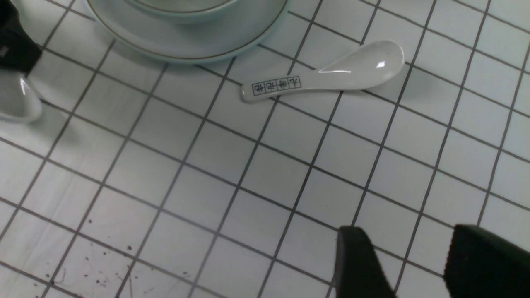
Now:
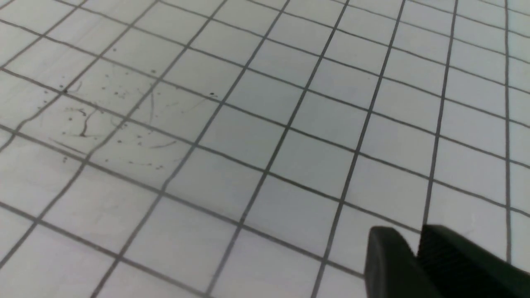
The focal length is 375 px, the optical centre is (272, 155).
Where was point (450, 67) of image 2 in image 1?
[421, 215]
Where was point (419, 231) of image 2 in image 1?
out of view
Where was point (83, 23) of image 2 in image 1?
[55, 184]
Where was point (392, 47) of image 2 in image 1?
[367, 189]
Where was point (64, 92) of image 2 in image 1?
[52, 284]
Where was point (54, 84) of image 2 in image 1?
[41, 274]
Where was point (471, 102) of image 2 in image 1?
[430, 264]
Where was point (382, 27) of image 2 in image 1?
[361, 158]
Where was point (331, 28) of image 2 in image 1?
[306, 165]
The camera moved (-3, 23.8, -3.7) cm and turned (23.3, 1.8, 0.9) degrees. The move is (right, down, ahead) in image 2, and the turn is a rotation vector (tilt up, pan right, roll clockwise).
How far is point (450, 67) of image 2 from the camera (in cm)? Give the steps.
Same point in image 1: (421, 215)
Lens distortion: small
With the camera's turn undone = (421, 215) rotated by (-23.3, -1.8, -0.9) degrees = (433, 388)
Shift in y = 388 − 67 = 321 px
Pixels from centre = 388 − 155 = 233 px
Depth = (focal length × move down − pixels from centre × move ahead) ÷ shift = (375 × 23.8 − 233 × (-3.7)) ÷ 321 = (8925 − (-862.1)) ÷ 321 = 9787.1 ÷ 321 = 30.5 cm
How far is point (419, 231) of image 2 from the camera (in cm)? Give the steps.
Same point in image 1: out of view, so can't triangulate
Depth by eye ≈ 21.6 cm
